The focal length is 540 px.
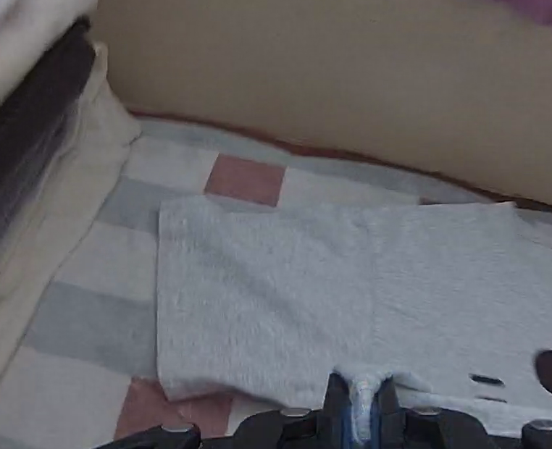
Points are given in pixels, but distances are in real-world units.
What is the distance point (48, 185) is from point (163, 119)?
17.8 centimetres

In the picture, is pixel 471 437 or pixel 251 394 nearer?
pixel 471 437

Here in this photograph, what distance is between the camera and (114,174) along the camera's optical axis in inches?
19.34

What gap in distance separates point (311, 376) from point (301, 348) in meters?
0.024

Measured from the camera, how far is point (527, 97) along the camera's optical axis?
496 mm

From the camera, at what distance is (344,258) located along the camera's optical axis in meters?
0.451

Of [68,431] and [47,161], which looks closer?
[68,431]

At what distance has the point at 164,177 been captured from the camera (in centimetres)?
50.4

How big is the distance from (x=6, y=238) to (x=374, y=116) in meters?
0.370

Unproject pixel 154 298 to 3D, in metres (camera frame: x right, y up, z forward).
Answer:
(-0.092, -0.054, 0.401)

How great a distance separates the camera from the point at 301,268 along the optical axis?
0.440 m

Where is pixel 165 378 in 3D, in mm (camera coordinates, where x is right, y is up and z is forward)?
(-75, -100, 346)

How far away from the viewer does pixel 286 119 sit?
1.888ft

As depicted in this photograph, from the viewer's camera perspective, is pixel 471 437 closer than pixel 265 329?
Yes

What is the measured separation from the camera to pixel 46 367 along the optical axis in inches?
13.40

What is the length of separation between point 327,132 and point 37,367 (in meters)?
0.373

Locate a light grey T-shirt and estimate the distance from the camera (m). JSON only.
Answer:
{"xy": [349, 284], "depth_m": 0.433}

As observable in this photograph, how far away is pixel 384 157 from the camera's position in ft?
1.886
